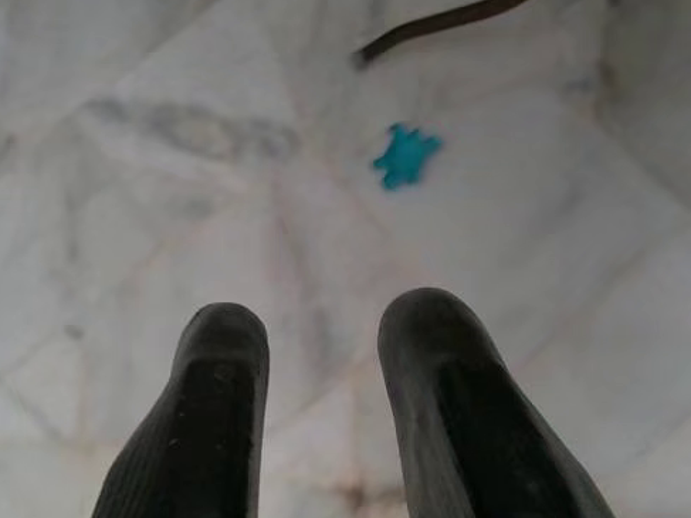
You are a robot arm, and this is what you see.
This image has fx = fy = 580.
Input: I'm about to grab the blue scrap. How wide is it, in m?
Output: Roughly 0.062 m.
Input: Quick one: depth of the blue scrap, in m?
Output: Roughly 0.782 m.
